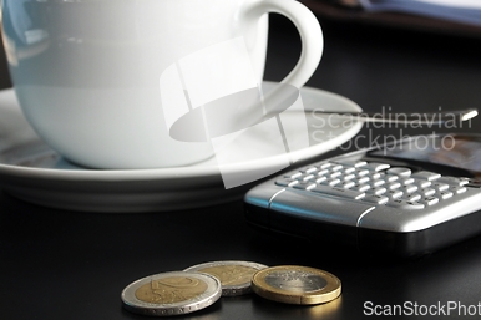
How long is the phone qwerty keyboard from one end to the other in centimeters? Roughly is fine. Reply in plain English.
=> 5 cm or so.
